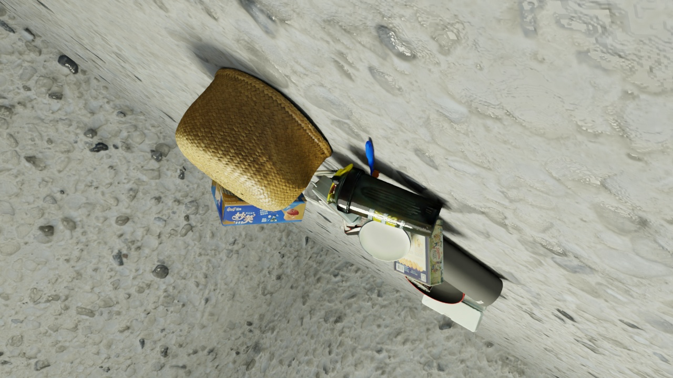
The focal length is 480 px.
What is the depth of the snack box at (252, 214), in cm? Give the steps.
Edges: (212, 195), (305, 209)
Physical size parallel to the image plane ~ 23.5 cm
Size in the image = sqrt((305 - 212)**2 + (209 - 195)**2) = 94 px
Distance from the camera = focal length * physical size / size in the image = 480 * 23.5 / 94 = 120.0 cm
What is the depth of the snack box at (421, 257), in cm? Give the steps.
Edges: (437, 219), (437, 284)
Physical size parallel to the image plane ~ 14.8 cm
Size in the image = 284 - 219 = 65 px
Distance from the camera = focal length * physical size / size in the image = 480 * 14.8 / 65 = 109.3 cm
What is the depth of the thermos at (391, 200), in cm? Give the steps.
Edges: (331, 177), (435, 223)
Physical size parallel to the image plane ~ 22.5 cm
Size in the image = sqrt((435 - 331)**2 + (223 - 177)**2) = 114 px
Distance from the camera = focal length * physical size / size in the image = 480 * 22.5 / 114 = 94.7 cm
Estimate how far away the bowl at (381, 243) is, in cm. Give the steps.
Edges: (359, 240), (410, 240)
Physical size parallel to the image plane ~ 11.5 cm
Size in the image = 410 - 359 = 51 px
Distance from the camera = focal length * physical size / size in the image = 480 * 11.5 / 51 = 108.2 cm
